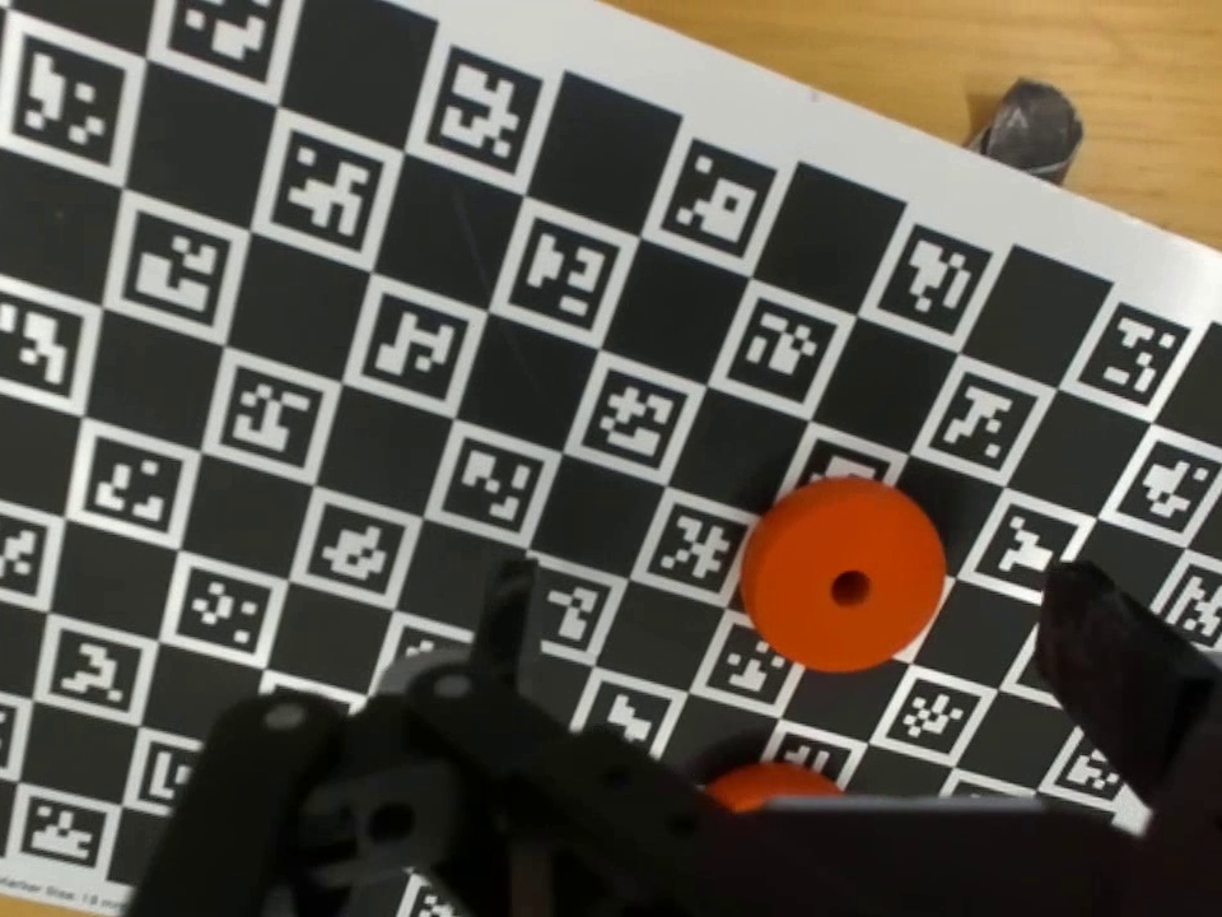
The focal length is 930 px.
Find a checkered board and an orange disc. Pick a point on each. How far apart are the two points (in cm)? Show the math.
Checkered board: pixel (334, 301), depth ≈ 15.6 cm
Orange disc: pixel (843, 555), depth ≈ 16.5 cm
Gap across the image ≈ 9.8 cm
Depth gap = 16.5 - 15.6 = 0.9 cm
Straight-line distance = sqrt(gap across the image^2 + depth gap^2) = sqrt(9.8^2 + 0.9^2) = 9.8 cm
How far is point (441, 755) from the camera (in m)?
0.11
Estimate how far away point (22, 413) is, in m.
0.16
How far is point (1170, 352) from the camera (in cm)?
16.6
